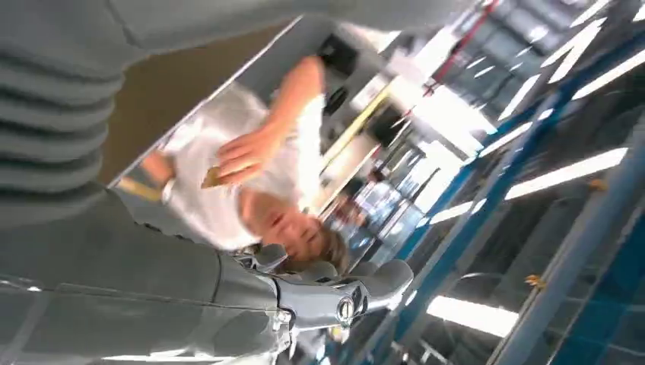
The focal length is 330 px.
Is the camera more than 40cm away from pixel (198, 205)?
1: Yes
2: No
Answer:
1
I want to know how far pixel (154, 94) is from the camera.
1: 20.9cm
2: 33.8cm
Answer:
2
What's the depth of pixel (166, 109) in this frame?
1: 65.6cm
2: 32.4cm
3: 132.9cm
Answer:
2
